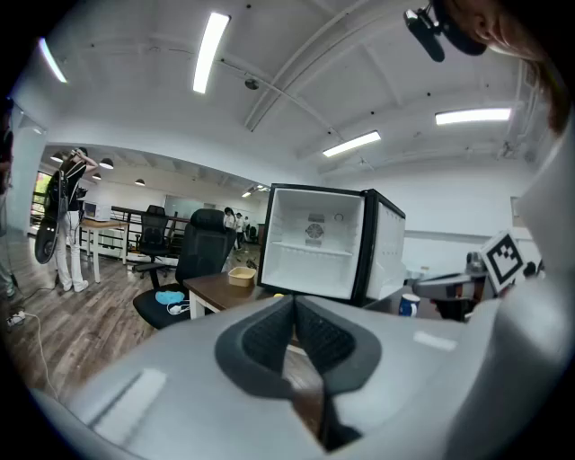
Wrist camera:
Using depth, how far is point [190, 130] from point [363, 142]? Close to 3.57 m.
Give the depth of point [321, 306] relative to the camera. It's about 0.09 m away.
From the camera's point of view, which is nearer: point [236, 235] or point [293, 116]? Point [236, 235] is the nearer one.
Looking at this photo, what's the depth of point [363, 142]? About 2.18 m.
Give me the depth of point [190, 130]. Around 2.15 m.
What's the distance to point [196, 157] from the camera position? It's about 2.36 m away.
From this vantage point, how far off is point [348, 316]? About 0.07 m from the camera.
